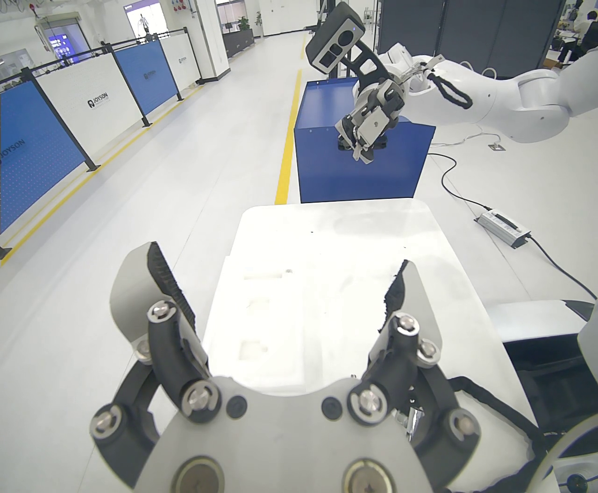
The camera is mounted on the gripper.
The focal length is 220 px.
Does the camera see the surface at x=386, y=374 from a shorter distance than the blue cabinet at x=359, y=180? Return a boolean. True
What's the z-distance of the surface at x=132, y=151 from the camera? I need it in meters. 2.994 m
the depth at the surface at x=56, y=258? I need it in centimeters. 168.4 cm
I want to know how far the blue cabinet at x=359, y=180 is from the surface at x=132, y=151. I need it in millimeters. 3445 mm
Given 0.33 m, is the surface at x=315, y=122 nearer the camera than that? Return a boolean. False
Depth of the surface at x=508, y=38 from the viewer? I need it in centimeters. 265.9 cm
